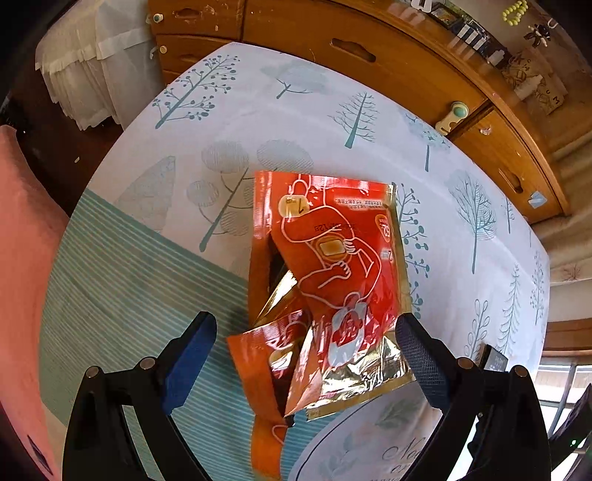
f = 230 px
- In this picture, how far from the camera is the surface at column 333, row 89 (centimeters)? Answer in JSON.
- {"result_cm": 20}
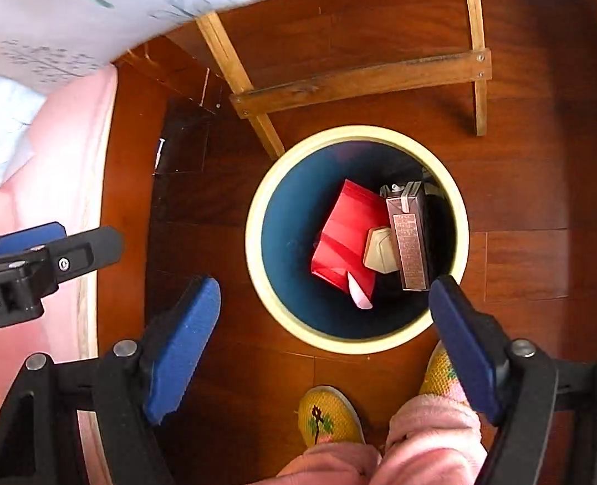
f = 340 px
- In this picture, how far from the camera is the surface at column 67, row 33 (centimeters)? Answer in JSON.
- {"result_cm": 13}
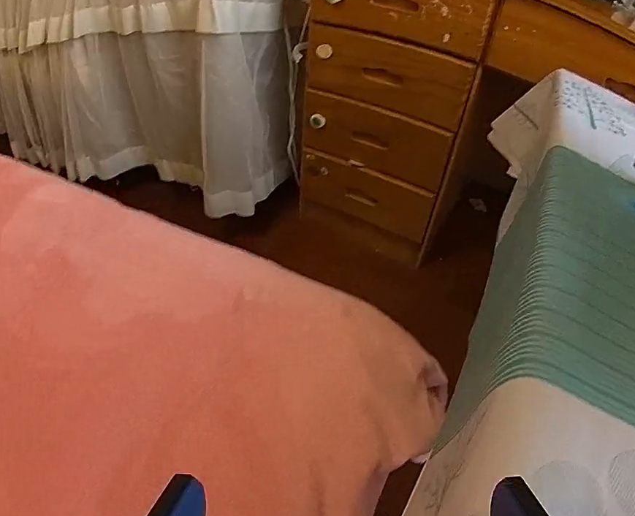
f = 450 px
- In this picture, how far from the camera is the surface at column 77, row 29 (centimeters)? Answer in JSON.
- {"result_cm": 102}
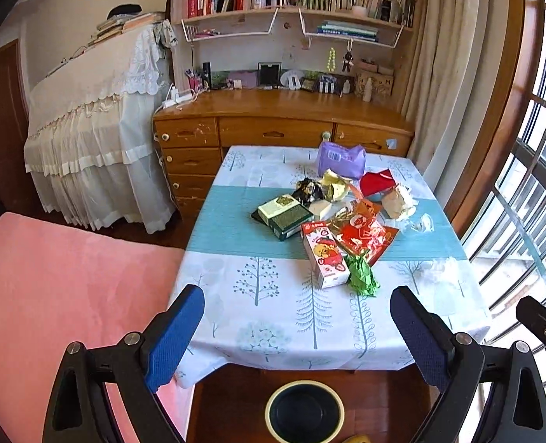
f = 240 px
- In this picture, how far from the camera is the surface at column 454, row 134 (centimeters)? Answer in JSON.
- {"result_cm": 73}
